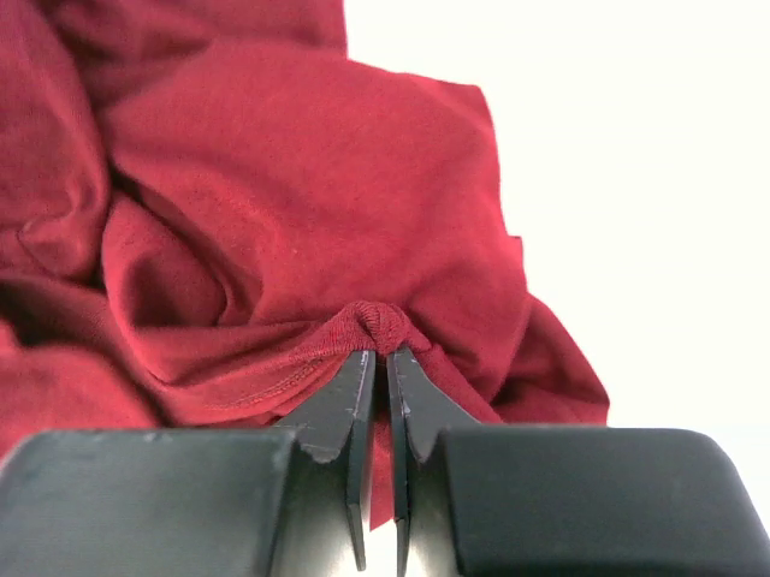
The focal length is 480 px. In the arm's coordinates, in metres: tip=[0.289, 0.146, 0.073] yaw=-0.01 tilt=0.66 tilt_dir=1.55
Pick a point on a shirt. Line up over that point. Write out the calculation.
Shirt: at (383, 322)
Spot straight below the gripper: (381, 352)
Error right in the image ≈ 0.001 m
Error up in the image ≈ 0.014 m
Image right, in the arm's axes = (cos(yaw), sin(yaw)) = (cos(-0.01), sin(-0.01)) = (1.000, -0.010)
Image up, in the arm's axes = (-sin(yaw), cos(yaw)) = (0.010, 1.000)
Move = error right * image right + error up * image up = 0.001 * (1.000, -0.010) + 0.014 * (0.010, 1.000) = (0.001, 0.014) m
Goal = tip + move = (0.289, 0.146) + (0.001, 0.014) = (0.290, 0.160) m
Length of the move = sqrt(0.001^2 + 0.014^2) = 0.014 m
Lined up before the move (within 0.02 m)? 0.014 < 0.02, so yes
